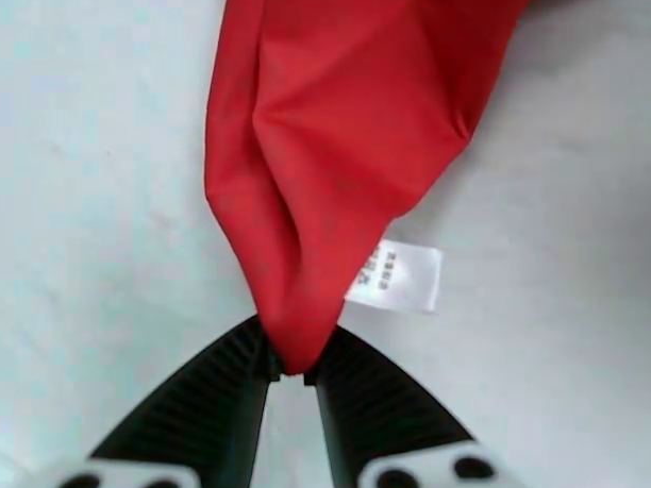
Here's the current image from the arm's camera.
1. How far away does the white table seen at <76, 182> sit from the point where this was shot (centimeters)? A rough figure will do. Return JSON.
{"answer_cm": 19}
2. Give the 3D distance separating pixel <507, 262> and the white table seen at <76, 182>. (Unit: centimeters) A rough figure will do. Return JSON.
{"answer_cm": 16}
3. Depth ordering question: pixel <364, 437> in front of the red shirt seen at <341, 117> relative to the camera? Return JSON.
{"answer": true}
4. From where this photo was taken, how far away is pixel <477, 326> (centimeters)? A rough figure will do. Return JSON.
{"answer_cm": 15}
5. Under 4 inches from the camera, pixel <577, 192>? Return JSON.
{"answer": false}
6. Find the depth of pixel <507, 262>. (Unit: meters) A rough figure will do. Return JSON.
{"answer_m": 0.15}
